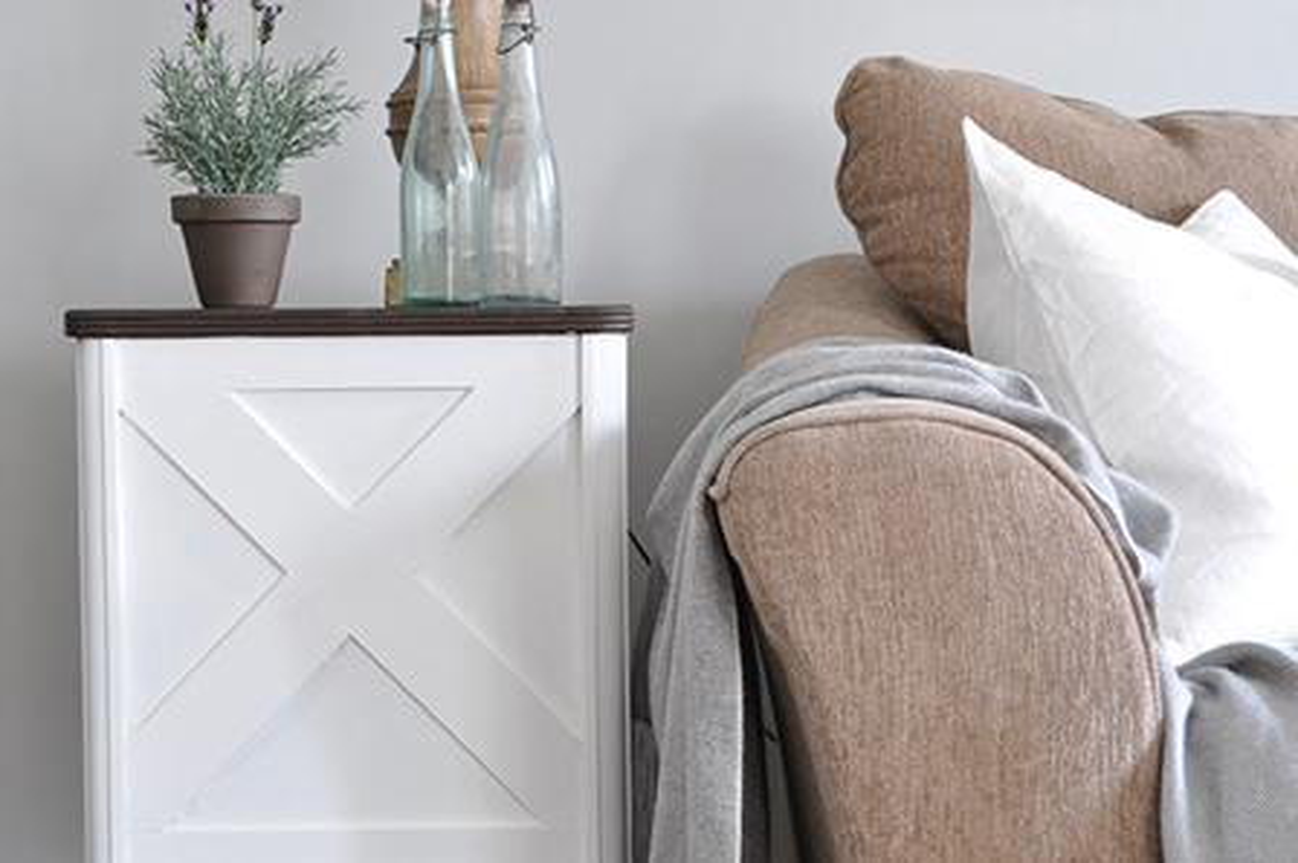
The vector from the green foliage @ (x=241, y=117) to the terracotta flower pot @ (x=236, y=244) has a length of 17 cm.
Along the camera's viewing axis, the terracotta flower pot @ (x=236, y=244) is 187 cm out.
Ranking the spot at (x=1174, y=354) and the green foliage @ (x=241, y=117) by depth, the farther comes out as the green foliage @ (x=241, y=117).
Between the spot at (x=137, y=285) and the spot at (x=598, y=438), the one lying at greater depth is the spot at (x=137, y=285).
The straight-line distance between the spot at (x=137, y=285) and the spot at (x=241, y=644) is 54 cm.
